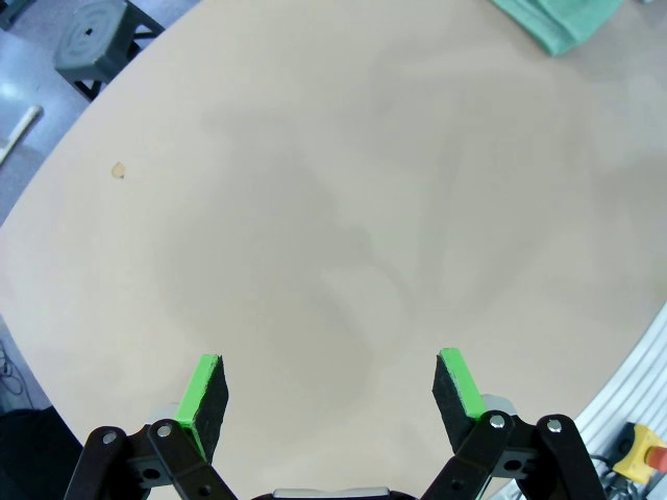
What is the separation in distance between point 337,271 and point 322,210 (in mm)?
53

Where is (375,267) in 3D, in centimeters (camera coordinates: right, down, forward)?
(3.7, 0.9, 31.8)

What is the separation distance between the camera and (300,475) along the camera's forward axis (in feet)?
1.03

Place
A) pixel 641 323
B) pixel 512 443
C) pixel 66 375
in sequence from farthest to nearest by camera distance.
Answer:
pixel 66 375 → pixel 641 323 → pixel 512 443

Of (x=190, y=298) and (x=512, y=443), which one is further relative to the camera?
(x=190, y=298)

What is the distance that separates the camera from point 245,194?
1.070ft

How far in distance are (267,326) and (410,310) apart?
0.12m

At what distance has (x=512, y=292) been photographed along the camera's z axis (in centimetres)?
31.0

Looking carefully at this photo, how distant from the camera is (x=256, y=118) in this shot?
1.078 feet

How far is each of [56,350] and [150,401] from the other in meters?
0.13

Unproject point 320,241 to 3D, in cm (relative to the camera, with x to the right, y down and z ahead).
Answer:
(-1.0, -1.3, 32.1)

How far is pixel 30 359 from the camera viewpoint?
0.33m

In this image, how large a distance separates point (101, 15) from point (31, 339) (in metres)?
1.04

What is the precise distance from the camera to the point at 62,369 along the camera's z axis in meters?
0.33

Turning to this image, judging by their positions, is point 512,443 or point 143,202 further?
point 143,202

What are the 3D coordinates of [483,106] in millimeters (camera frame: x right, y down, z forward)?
(142, -140, 318)

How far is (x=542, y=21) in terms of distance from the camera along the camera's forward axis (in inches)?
12.47

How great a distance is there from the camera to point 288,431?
1.036 ft

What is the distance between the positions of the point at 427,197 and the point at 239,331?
0.20 metres

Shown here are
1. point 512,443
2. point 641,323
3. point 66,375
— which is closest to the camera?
point 512,443

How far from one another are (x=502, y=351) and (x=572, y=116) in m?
0.25

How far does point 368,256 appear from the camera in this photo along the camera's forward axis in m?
0.32
